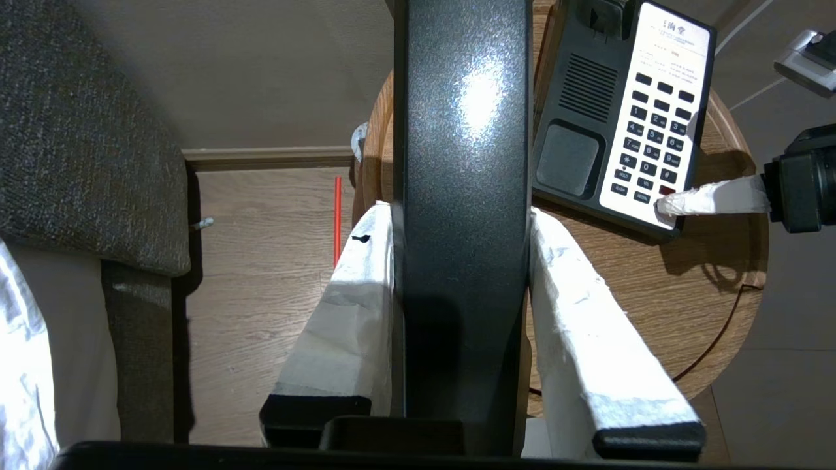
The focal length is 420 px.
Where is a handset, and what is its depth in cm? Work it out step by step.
Location: (460, 196)
Edges: (404, 228), (526, 228)
Size in the image = 526 - 404 = 122 px
Real size ≈ 2.6 cm
Distance = focal length × real size / size in the image = 420 × 2.6 / 122 = 9.0 cm
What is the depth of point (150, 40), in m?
0.537
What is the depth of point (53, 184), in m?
0.374
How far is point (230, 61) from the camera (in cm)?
60.0
